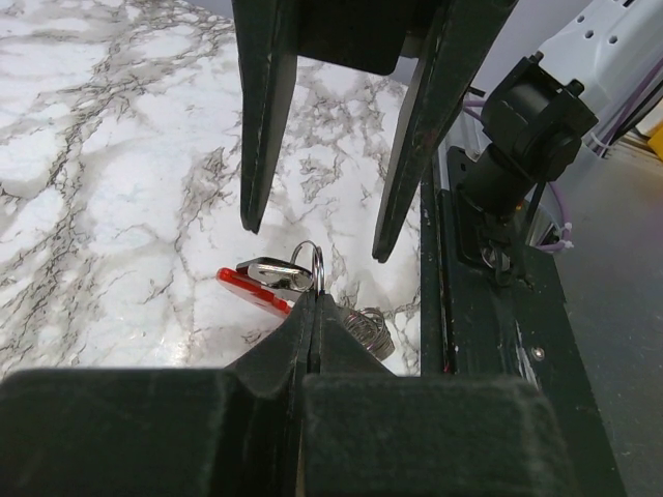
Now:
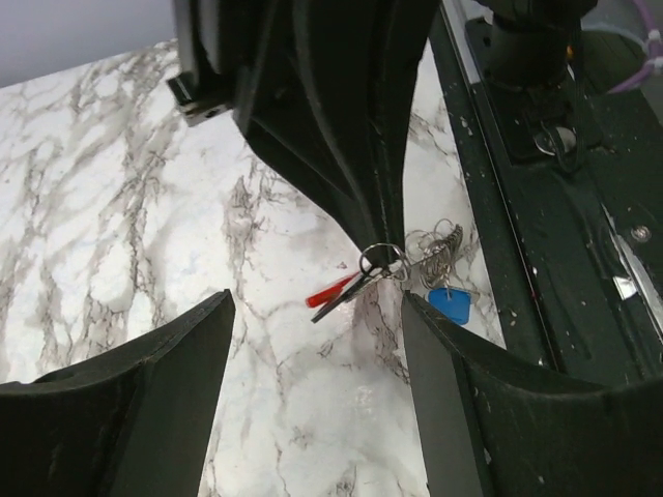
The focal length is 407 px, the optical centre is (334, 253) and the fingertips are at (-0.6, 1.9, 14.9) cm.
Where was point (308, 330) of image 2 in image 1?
[240, 311]
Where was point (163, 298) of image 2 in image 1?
[82, 209]
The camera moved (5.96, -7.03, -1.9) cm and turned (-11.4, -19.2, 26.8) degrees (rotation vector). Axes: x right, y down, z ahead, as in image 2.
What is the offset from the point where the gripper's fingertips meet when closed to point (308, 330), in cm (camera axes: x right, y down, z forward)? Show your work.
In image 1: (240, 311)
Lens distortion: small
Corrected for the turn = (240, 311) rotated by (11.4, 19.2, -26.8) degrees = (391, 235)
Parallax in y = 235 - 330 = -95 px
Pixels from centre = 235 - 253 = -18 px
Depth = (focal length · move down - pixels from centre · move ahead) / parallax = (407 · (-7.03) - (-18) · (-1.9)) / (-95) = (-2861.21 - 34.2) / (-95) = -2895.41 / (-95) = 30.5 cm
Right of the camera = (x - centre x) · depth / focal length = (308 - 334) · 30.5 / 407 = -1.9 cm
Down from the camera = (y - centre y) · depth / focal length = (330 - 253) · 30.5 / 407 = 5.8 cm
Offset = (right, down, depth) - fingertips = (-1.9, 5.8, 30.5) - (-0.6, 1.9, 14.9) = (-1.3, 3.9, 15.6) cm
Is that point where the fingertips would close? no
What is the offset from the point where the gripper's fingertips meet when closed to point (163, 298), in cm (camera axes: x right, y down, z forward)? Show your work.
In image 1: (82, 209)
Lens distortion: small
Corrected for the turn = (82, 209) rotated by (11.4, 19.2, -26.8) degrees = (226, 215)
Parallax in y = 215 - 298 = -83 px
Pixels from centre = 215 - 253 = -38 px
Depth = (focal length · move down - pixels from centre · move ahead) / parallax = (407 · (-7.03) - (-38) · (-1.9)) / (-83) = (-2861.21 - 72.2) / (-83) = -2933.41 / (-83) = 35.3 cm
Right of the camera = (x - centre x) · depth / focal length = (163 - 334) · 35.3 / 407 = -14.8 cm
Down from the camera = (y - centre y) · depth / focal length = (298 - 253) · 35.3 / 407 = 3.9 cm
Offset = (right, down, depth) - fingertips = (-14.8, 3.9, 35.3) - (-0.6, 1.9, 14.9) = (-14.2, 2.0, 20.4) cm
Is that point where the fingertips would close? no
